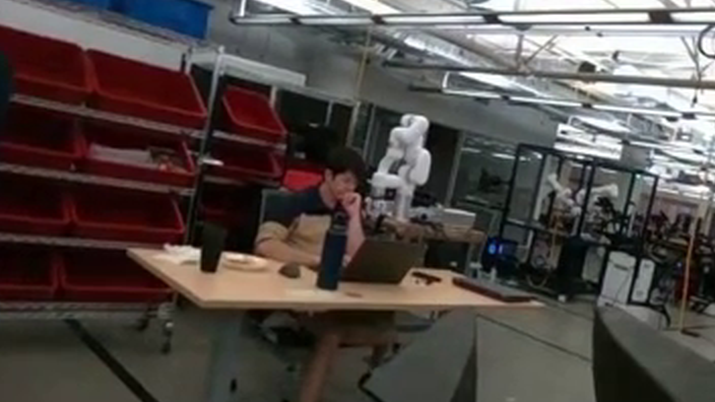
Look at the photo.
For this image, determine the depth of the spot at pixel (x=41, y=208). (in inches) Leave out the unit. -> 135.3
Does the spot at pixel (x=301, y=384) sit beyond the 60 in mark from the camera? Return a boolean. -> true
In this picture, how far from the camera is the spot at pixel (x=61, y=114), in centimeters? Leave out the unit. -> 344.3
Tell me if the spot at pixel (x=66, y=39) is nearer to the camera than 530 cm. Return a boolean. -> true
